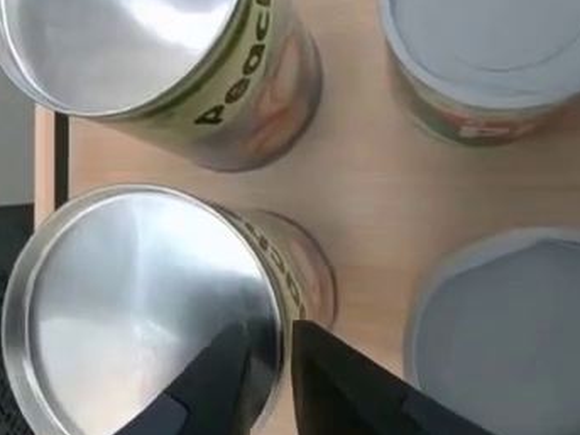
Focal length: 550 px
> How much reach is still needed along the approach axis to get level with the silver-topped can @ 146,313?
Roughly 0.010 metres ahead of the tips.
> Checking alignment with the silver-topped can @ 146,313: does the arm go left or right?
Looks like left.
